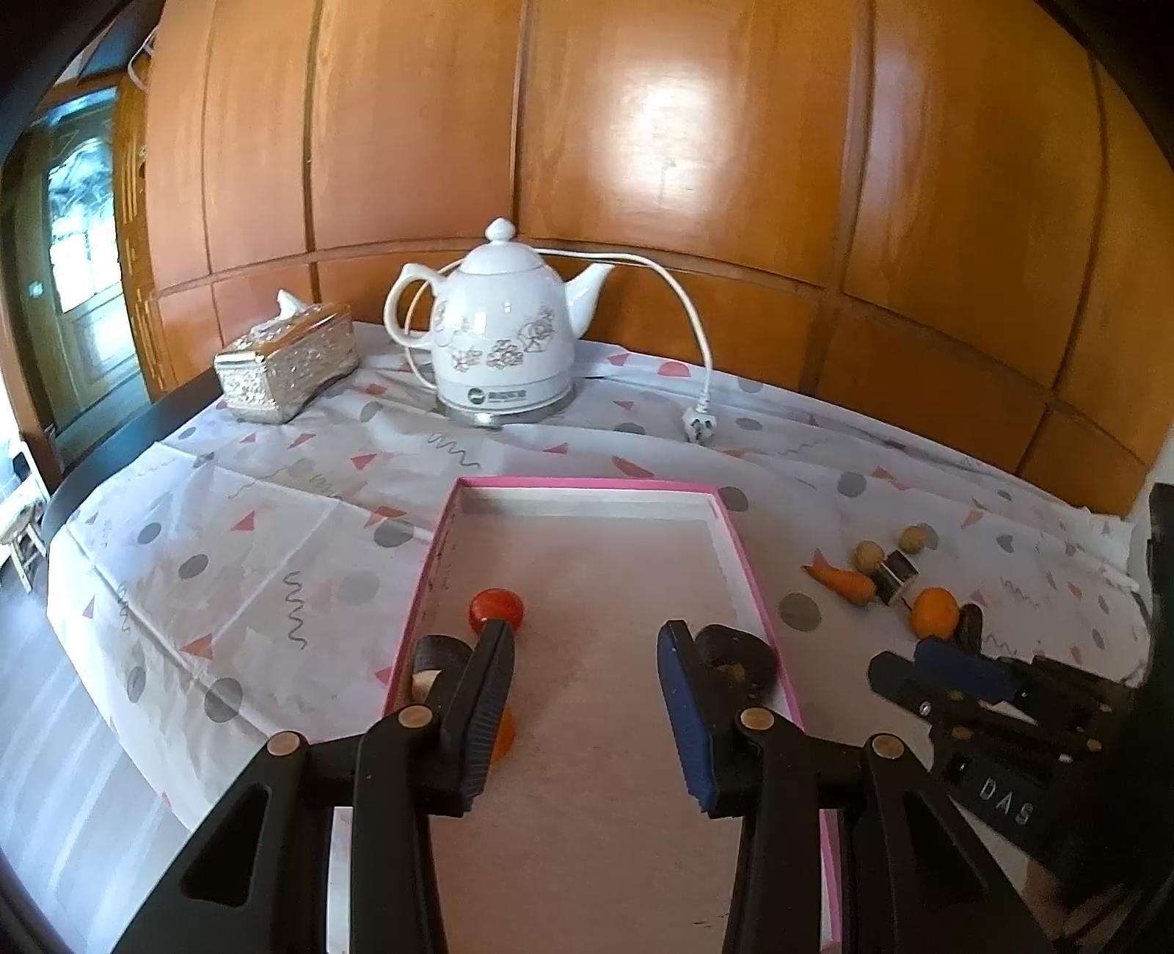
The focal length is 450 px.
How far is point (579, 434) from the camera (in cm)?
39.5
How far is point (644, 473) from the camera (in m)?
0.37
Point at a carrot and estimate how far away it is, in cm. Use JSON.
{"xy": [850, 584], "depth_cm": 27.1}
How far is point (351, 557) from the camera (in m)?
0.28
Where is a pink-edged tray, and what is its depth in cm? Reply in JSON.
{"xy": [585, 846], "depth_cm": 15.3}
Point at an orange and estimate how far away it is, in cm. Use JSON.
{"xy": [935, 607], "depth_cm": 23.7}
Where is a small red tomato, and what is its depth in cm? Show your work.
Pixel: (491, 604)
Edges: (468, 613), (523, 607)
Size in the image = sqrt((523 - 468)^2 + (613 - 607)^2) = 55 px
Actual size: about 2.9 cm
Depth = focal length * actual size / size in the image = 450 * 2.9 / 55 = 23.7 cm
